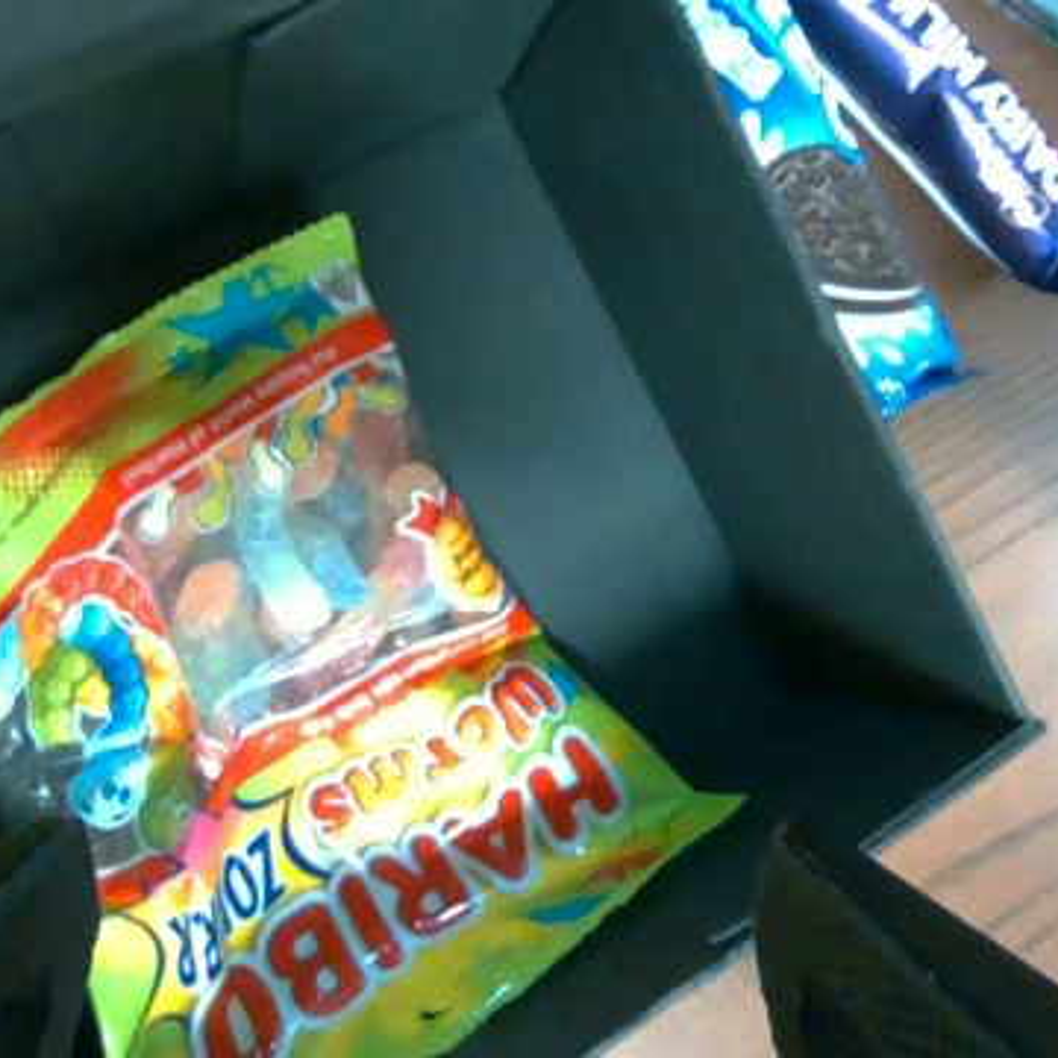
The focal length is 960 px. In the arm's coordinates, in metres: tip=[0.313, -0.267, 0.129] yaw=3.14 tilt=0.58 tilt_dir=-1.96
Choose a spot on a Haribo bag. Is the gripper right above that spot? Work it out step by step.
Haribo bag: at (180, 601)
Going straight down, the gripper lands at: (286, 723)
Offset right in the image ~ -0.023 m
Offset up in the image ~ 0.027 m
Image right, in the arm's axes = (cos(yaw), sin(yaw)) = (cos(3.14), sin(3.14)) = (-1.000, 0.002)
Image up, in the arm's axes = (-sin(yaw), cos(yaw)) = (-0.002, -1.000)
Move = offset right * image right + offset up * image up = -0.023 * (-1.000, 0.002) + 0.027 * (-0.002, -1.000) = (0.023, -0.027) m
New position = tip + move = (0.313, -0.267) + (0.023, -0.027) = (0.336, -0.294) m
Length of the move = sqrt(0.023**2 + (-0.027)**2) = 0.035 m
Lined up (within 0.02 m)? 0.035 >= 0.02, so no
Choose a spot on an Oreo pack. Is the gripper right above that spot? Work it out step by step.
Oreo pack: at (780, 92)
Going straight down, the gripper lands at: (286, 723)
Offset right in the image ~ 0.110 m
Offset up in the image ~ 0.147 m
Image right, in the arm's axes = (cos(yaw), sin(yaw)) = (cos(3.14), sin(3.14)) = (-1.000, 0.002)
Image up, in the arm's axes = (-sin(yaw), cos(yaw)) = (-0.002, -1.000)
Move = offset right * image right + offset up * image up = 0.110 * (-1.000, 0.002) + 0.147 * (-0.002, -1.000) = (-0.110, -0.147) m
New position = tip + move = (0.313, -0.267) + (-0.110, -0.147) = (0.203, -0.414) m
Length of the move = sqrt((-0.110)**2 + (-0.147)**2) = 0.184 m
Lined up (within 0.02 m)? 0.184 >= 0.02, so no
